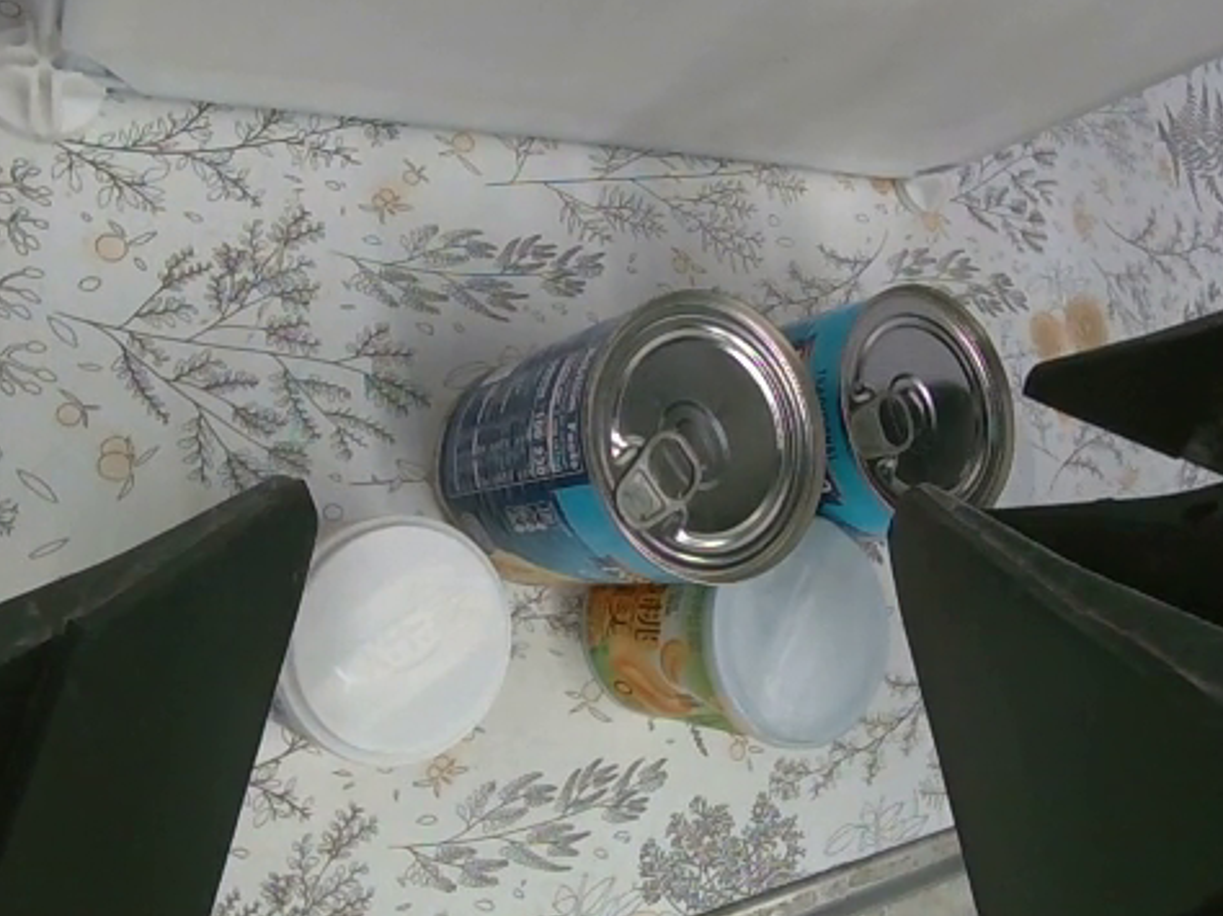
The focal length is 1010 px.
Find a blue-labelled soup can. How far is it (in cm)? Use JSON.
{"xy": [646, 450], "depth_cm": 28.2}
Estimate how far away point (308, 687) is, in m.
0.254
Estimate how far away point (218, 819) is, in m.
0.118
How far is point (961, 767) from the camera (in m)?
0.120
